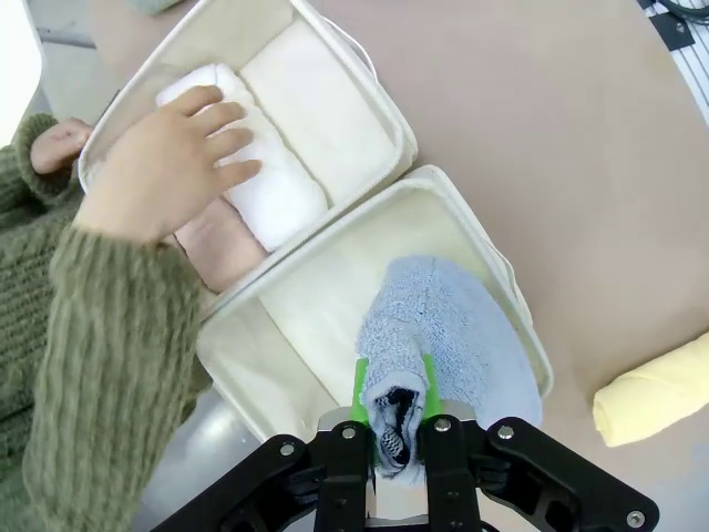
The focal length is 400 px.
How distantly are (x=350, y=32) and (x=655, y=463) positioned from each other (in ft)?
2.374

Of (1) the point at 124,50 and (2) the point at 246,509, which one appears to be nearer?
(2) the point at 246,509

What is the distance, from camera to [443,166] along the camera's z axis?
15.95 inches

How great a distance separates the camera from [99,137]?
0.332 metres

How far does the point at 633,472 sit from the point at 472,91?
58.2cm

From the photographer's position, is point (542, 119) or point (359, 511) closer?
point (359, 511)

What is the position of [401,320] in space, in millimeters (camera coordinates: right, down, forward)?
(21, 21, 168)

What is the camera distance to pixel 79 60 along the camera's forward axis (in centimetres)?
144.5

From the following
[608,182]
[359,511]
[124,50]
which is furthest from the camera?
[124,50]

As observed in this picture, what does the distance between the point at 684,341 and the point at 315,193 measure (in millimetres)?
493

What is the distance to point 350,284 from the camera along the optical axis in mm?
460

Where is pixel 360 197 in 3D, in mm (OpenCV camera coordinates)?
(6, -55, 296)

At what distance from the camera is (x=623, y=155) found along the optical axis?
353 mm

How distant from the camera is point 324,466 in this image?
9.7 centimetres

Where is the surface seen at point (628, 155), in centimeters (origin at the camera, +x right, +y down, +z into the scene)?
(29.9, -12.5, 35.2)

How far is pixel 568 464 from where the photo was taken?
0.083 meters

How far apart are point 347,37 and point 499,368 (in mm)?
366

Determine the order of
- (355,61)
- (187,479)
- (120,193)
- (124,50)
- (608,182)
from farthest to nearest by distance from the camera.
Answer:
(187,479) → (124,50) → (608,182) → (355,61) → (120,193)

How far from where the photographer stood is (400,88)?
0.391 metres

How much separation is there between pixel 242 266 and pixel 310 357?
0.159 meters

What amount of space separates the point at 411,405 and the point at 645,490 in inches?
25.32

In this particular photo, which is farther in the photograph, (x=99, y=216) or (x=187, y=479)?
(x=187, y=479)

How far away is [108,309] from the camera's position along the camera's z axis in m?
0.229
